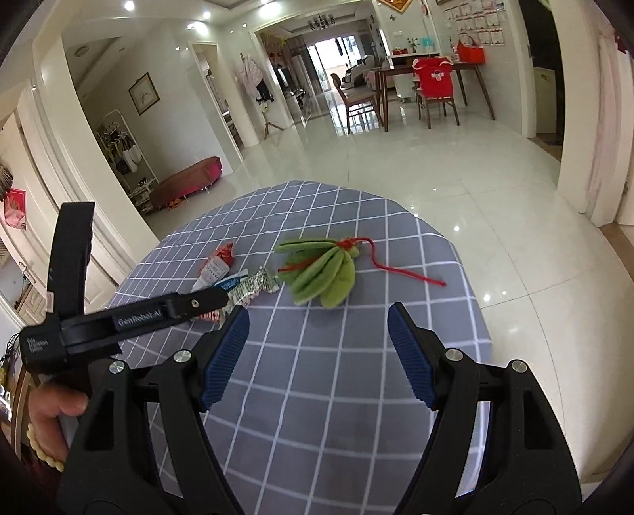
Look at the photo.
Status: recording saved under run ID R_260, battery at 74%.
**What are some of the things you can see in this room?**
Green pouch-like item, snack wrappers, checked tablecloth, dining table, chairs, bench, framed picture

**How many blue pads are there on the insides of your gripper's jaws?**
There are two blue pads, one on each jaw.

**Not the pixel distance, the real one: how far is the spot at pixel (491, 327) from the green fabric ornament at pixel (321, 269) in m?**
approximately 0.87m

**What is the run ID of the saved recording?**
The run ID is R_260.

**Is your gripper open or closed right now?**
The gripper is open, with its two jaws held apart.

